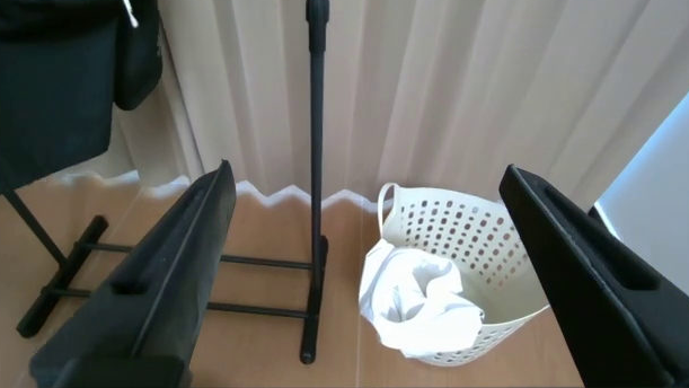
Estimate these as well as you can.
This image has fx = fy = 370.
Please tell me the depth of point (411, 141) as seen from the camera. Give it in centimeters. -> About 118.6 centimeters from the camera.
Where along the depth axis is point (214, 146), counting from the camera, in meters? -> Roughly 1.196 meters.
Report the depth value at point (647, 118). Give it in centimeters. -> 107.7 centimeters.
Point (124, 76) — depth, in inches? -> Somewhere near 25.4 inches.
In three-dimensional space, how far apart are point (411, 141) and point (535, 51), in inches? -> 16.6 inches
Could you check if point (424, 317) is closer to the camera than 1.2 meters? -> yep
